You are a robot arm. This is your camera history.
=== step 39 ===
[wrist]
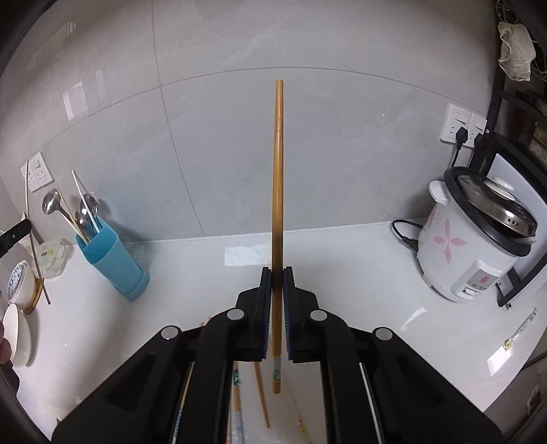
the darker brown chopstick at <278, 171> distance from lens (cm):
12.5
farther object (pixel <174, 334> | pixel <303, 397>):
pixel <303, 397>
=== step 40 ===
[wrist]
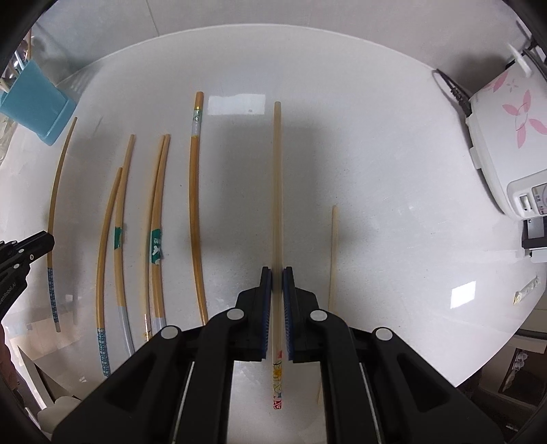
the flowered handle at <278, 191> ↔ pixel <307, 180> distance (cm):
2.7
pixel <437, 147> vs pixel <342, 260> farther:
pixel <437, 147>
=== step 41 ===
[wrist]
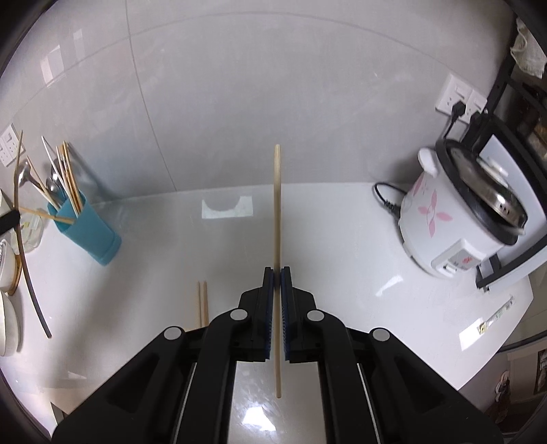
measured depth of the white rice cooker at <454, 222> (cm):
24.3
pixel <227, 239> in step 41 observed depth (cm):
37.2
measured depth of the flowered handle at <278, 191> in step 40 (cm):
16.8
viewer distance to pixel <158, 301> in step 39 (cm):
34.7
